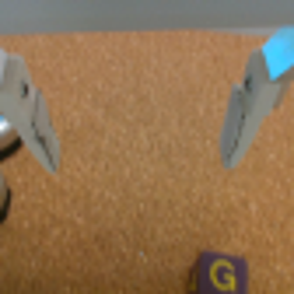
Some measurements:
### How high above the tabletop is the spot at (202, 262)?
It's 0.036 m up.

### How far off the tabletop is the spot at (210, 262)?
Its height is 0.036 m.

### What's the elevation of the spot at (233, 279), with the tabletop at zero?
Its height is 0.036 m.

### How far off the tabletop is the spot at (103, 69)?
Its height is 0.000 m.

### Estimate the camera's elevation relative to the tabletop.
It's 0.296 m up.

